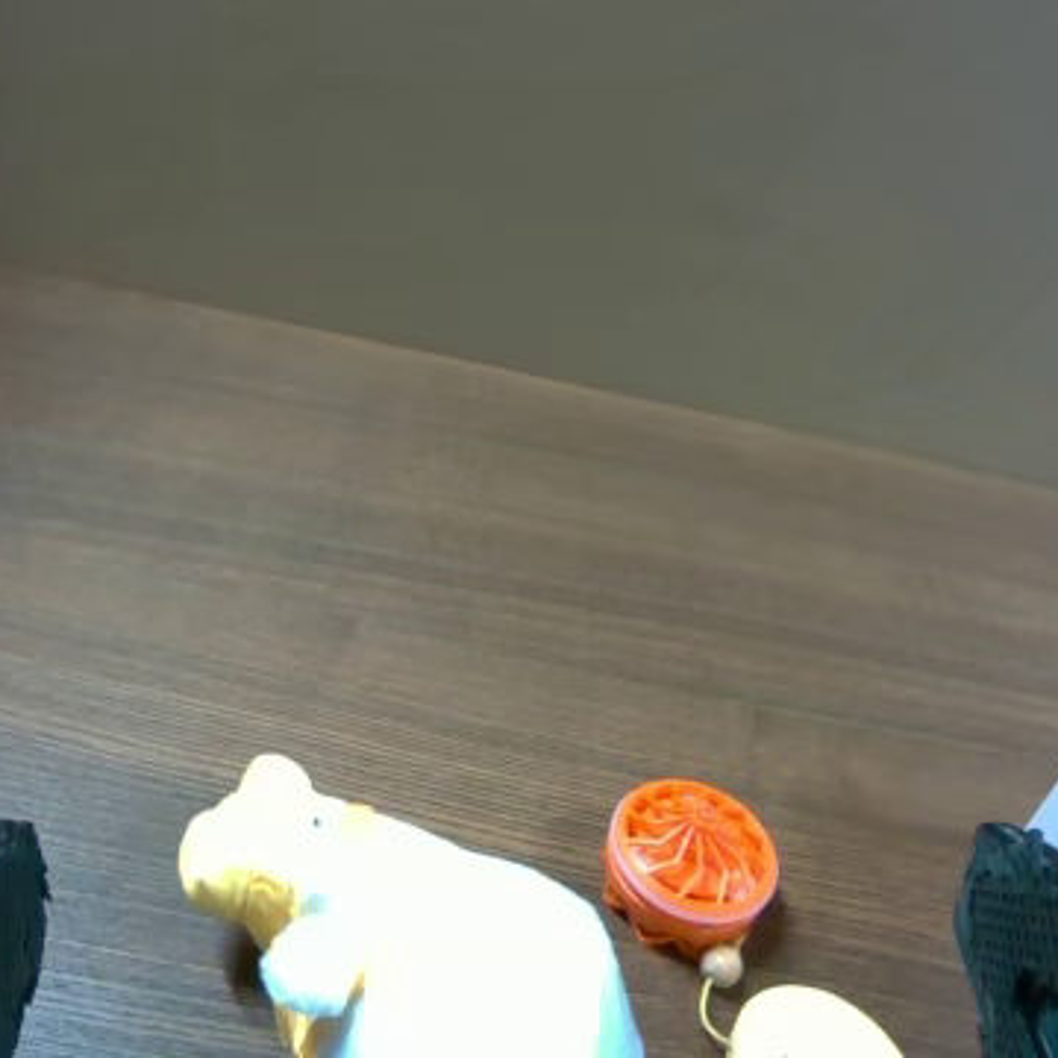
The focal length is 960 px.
Question: Turning the camera which way, left or right, would fail to move the orange disc toward the centre of the frame?
A) right
B) left
Answer: B

Question: Reading across the image the way English is read, which one comes later, the orange disc or the white toy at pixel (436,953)?
A) the orange disc
B) the white toy
Answer: A

